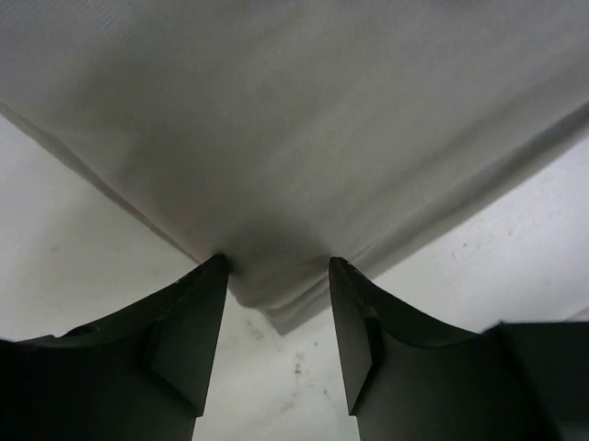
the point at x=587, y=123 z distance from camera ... 15.8cm
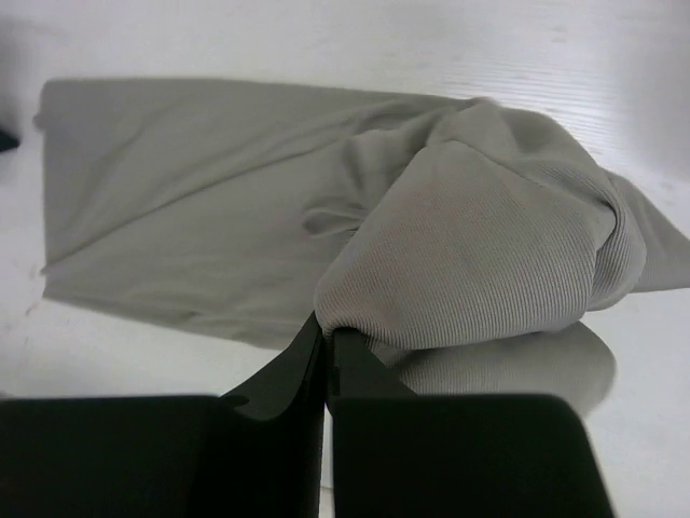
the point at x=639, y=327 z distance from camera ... 35.3cm
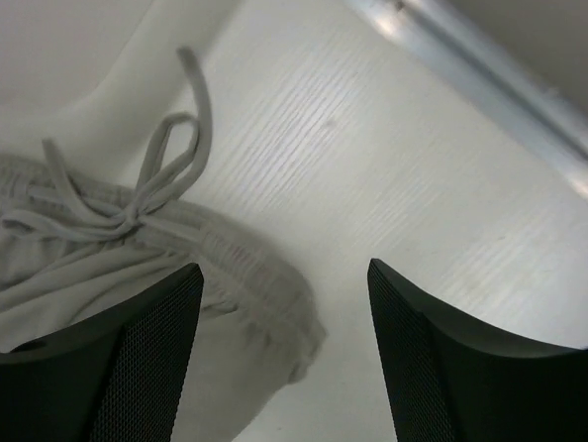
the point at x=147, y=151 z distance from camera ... 27.2cm
